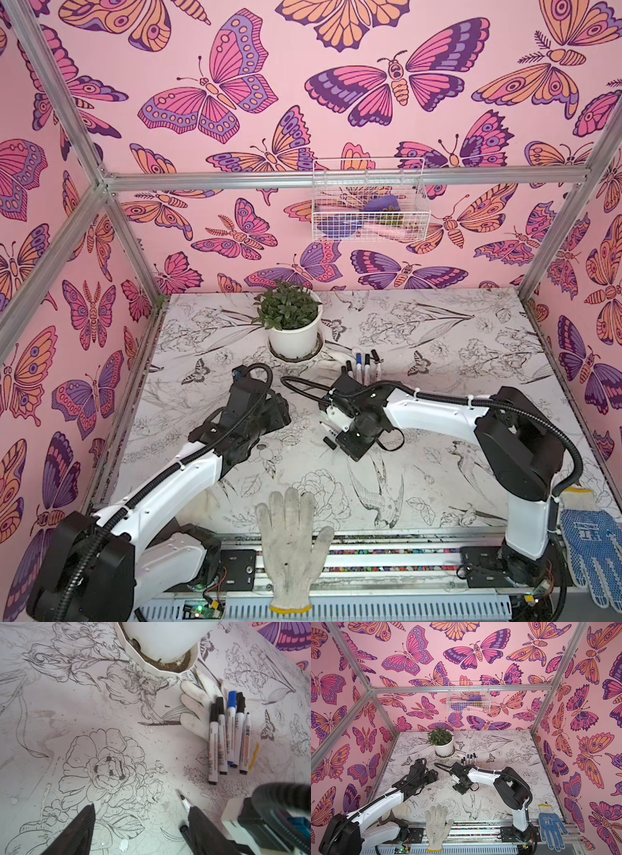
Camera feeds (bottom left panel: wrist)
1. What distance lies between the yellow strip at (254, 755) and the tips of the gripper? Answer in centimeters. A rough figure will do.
31 centimeters
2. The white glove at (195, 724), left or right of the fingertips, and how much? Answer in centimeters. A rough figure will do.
right 9 centimeters
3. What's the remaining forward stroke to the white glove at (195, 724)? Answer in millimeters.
171 millimeters
